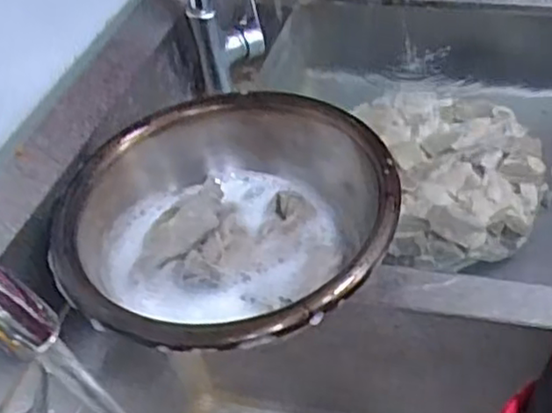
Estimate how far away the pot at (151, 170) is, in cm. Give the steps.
Edges: (54, 219), (398, 219)
Physical size ≈ 32.8 cm
Size in the image = 398 - 54 = 344 px
Focal length ≈ 690 px
Distance from the camera = focal length · physical size / size in the image = 690 · 32.8 / 344 = 65.8 cm
